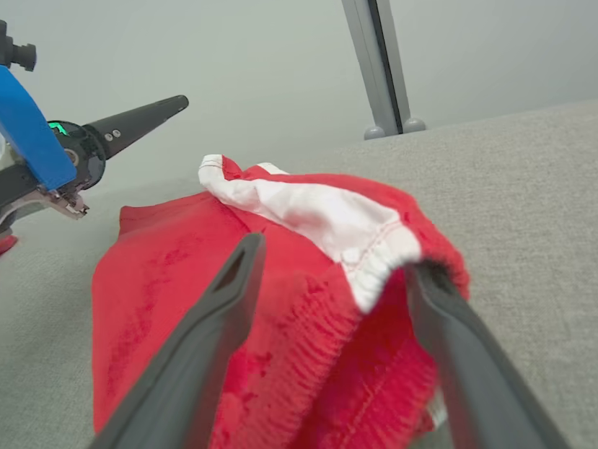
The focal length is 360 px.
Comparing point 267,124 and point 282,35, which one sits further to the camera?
point 267,124

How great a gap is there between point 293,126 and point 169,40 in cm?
25.6

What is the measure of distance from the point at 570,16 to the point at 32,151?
60.6 cm

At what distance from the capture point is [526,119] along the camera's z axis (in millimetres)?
271

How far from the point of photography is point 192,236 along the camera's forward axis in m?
0.299

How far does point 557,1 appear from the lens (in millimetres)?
423

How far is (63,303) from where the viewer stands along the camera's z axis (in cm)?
29.7

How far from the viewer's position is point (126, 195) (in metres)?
0.446

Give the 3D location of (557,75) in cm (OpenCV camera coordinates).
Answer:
(38.0, -22.1, 47.9)

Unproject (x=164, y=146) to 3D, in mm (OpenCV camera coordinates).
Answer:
(-291, -169, 802)

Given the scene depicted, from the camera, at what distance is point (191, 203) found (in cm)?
36.3

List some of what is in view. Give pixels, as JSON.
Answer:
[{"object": "gathered waistband", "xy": [166, 273]}]

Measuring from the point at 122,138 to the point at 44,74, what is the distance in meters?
0.659

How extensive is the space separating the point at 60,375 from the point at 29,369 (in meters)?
0.036

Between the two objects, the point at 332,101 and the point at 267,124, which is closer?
the point at 332,101

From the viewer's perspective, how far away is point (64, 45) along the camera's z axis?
70.4cm

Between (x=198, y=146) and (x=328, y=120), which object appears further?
(x=198, y=146)

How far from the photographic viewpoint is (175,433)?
0.059m
